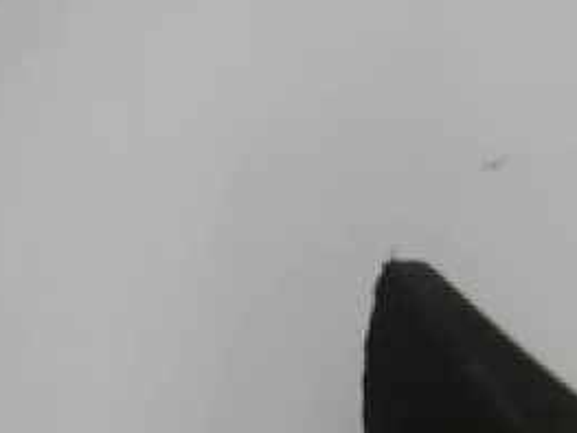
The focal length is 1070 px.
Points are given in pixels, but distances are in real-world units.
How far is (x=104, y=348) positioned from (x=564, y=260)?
0.598ft

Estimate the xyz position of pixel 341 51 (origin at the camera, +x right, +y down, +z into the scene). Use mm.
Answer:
(24, -74, 482)

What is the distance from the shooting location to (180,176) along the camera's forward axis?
446mm

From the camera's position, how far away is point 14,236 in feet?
1.404

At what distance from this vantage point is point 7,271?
42.0 centimetres

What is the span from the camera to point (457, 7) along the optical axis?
498 millimetres

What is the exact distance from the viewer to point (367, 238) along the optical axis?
43.8 centimetres

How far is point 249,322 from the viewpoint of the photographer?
41.7cm

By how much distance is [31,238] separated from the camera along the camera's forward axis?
42.8cm

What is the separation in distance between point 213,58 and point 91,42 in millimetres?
56

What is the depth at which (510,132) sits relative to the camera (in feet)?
1.530

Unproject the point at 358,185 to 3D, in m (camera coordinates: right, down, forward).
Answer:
(0.029, -0.013, 0.450)

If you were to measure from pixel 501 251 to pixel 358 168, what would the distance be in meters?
0.065

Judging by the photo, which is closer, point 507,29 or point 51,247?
point 51,247

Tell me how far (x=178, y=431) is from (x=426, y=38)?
0.209 metres

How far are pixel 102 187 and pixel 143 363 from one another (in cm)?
7.9

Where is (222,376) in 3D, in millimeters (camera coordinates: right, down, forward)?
(-25, 59, 406)

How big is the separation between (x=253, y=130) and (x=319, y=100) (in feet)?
0.108

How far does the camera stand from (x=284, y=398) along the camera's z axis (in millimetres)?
404
